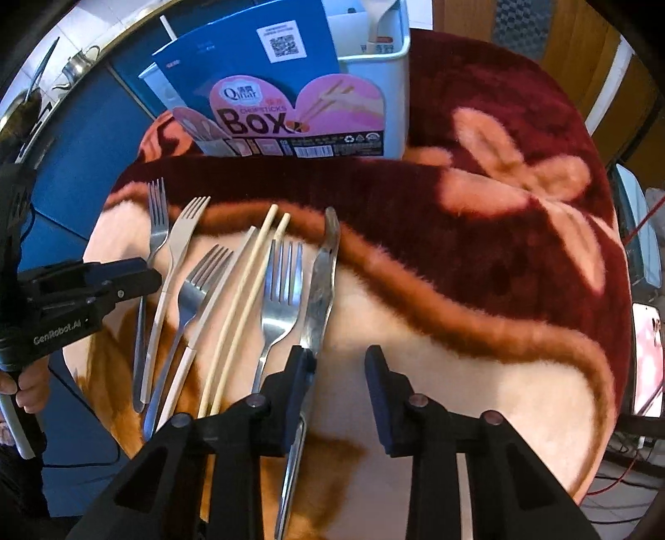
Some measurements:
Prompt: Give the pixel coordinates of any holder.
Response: x=395, y=83

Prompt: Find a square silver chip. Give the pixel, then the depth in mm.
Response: no square silver chip visible

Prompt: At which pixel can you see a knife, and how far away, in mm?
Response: x=321, y=282, 135 mm

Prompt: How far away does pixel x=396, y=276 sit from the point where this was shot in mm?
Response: 131

